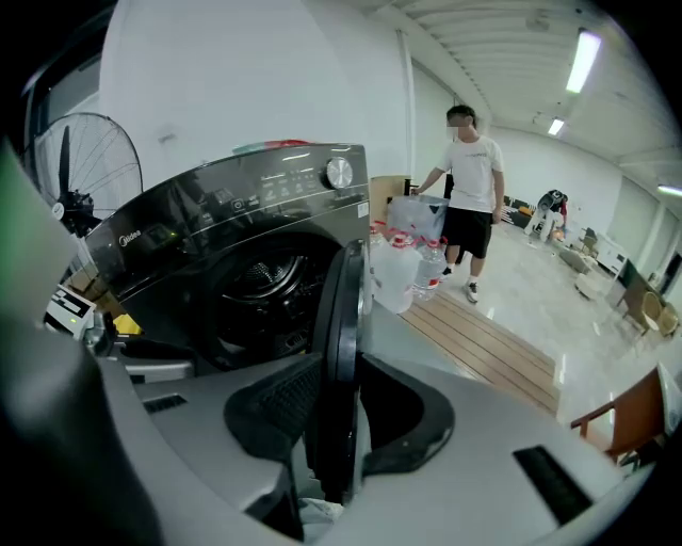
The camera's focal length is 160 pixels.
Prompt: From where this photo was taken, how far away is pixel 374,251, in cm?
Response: about 98.1 centimetres

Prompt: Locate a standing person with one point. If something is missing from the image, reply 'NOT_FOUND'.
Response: 469,182

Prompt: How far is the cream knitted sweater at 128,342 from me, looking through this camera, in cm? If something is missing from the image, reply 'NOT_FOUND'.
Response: NOT_FOUND

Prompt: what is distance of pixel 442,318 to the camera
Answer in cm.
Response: about 104.2 centimetres

